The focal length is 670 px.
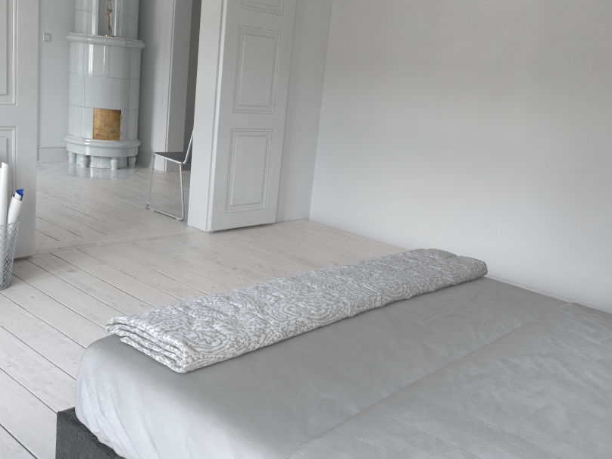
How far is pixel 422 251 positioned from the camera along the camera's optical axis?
2676 mm

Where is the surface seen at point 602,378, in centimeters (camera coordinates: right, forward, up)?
(70, 156, -35)

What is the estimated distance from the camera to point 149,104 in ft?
24.1

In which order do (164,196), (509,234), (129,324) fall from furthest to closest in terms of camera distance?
(164,196)
(509,234)
(129,324)

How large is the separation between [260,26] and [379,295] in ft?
10.7

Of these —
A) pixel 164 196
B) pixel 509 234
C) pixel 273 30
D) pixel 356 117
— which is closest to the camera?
pixel 509 234

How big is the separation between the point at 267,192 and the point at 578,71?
2383 mm

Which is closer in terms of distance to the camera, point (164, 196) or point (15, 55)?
point (15, 55)

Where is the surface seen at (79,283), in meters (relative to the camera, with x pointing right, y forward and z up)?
(-1.21, 3.63, -0.29)

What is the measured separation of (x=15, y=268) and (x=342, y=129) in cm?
274

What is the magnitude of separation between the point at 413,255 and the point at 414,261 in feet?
0.37

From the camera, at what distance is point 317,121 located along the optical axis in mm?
5583

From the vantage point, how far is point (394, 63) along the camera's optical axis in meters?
5.03

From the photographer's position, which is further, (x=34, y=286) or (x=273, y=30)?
(x=273, y=30)

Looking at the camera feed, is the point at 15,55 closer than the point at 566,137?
Yes

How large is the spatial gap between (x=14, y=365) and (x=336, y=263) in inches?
90.6

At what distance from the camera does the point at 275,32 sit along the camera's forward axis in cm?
493

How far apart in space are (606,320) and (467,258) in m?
0.64

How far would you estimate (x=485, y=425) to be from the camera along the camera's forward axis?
1.34m

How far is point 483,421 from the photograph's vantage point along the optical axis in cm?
135

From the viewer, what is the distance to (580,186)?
419cm

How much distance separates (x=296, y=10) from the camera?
16.8 feet

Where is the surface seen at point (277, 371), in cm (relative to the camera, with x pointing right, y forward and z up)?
(-7, 159, -34)
